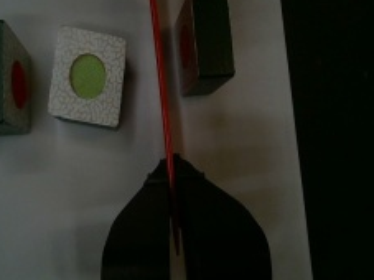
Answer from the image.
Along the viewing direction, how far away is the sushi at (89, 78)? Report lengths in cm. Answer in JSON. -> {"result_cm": 12}
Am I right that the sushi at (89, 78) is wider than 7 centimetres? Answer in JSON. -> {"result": false}
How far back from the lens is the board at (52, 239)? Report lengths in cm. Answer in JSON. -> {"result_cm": 13}
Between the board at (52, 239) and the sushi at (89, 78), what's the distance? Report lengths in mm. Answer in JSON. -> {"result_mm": 68}
